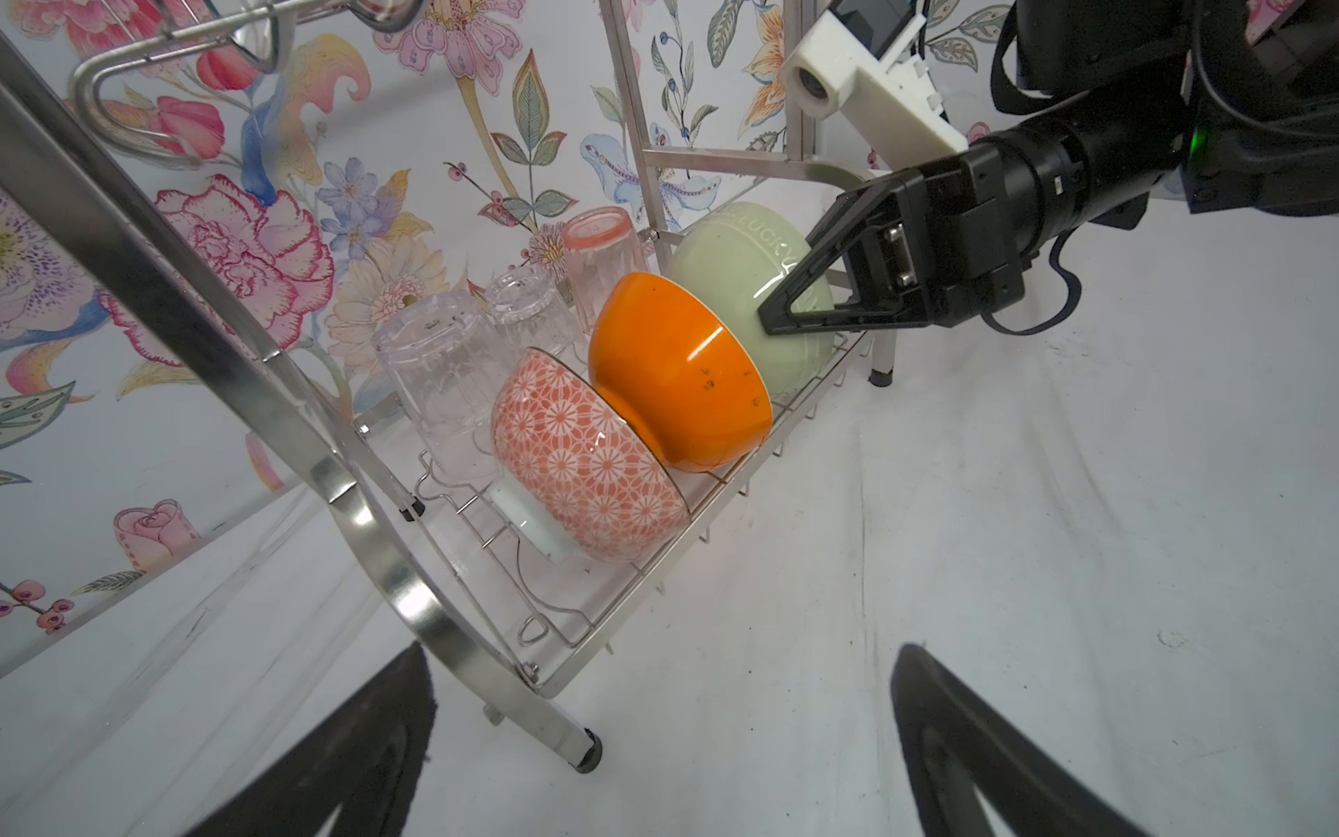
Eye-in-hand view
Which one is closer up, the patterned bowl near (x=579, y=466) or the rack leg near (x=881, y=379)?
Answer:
the patterned bowl
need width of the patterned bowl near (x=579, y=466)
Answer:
6.3cm
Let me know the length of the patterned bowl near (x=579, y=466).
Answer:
9.1cm
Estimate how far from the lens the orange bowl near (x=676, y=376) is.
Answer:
21.6cm
